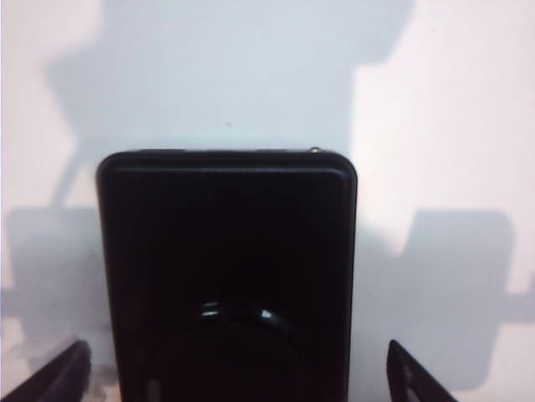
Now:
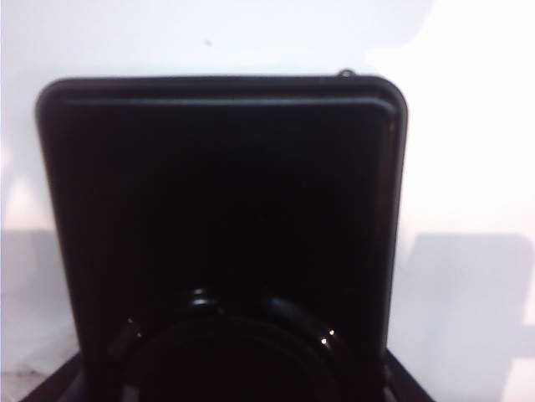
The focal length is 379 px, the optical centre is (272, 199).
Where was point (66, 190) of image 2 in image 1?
[123, 224]
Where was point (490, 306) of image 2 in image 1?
[438, 326]
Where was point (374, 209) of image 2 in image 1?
[343, 247]
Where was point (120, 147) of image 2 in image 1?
[165, 196]
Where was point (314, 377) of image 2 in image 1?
[296, 372]
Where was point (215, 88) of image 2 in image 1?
[233, 158]
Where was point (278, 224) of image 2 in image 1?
[274, 254]
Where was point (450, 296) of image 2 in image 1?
[406, 316]
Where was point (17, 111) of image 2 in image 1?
[86, 164]
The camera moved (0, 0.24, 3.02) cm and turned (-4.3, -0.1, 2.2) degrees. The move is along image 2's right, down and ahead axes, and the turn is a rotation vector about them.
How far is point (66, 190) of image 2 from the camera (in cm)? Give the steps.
In image 1: (123, 224)
Lens distortion: small
With the camera's turn undone = (123, 224) rotated by (4.3, 0.1, -2.2) degrees = (125, 201)
Disparity in x = 125 - 66 = 59 px
Pixels from centre = 125 - 272 = -147 px
Depth = (focal length * move right - pixels from centre * move ahead) / disparity = (379 * 0 - (-147) * 3.02) / 59 = (0 - (-443.94)) / 59 = 443.94 / 59 = 7.5 cm
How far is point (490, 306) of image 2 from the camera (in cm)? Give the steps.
In image 1: (438, 326)
Lens distortion: small
With the camera's turn undone = (438, 326) rotated by (4.3, 0.1, -2.2) degrees = (439, 289)
Disparity in x = 439 - 490 = -51 px
Pixels from centre = 439 - 272 = 167 px
Depth = (focal length * move right - pixels from centre * move ahead) / disparity = (379 * 0 - 167 * 3.02) / (-51) = (0 - 504.34) / (-51) = -504.34 / (-51) = 9.9 cm
